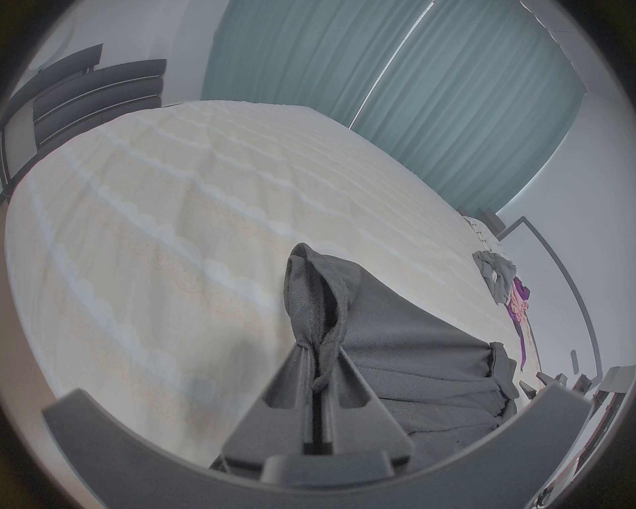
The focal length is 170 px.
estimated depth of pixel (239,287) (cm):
12.6
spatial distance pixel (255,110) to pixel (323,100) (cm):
104.1
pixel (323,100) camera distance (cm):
110.1
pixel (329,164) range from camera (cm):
35.3
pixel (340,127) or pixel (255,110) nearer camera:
pixel (255,110)
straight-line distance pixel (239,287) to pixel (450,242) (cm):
59.6
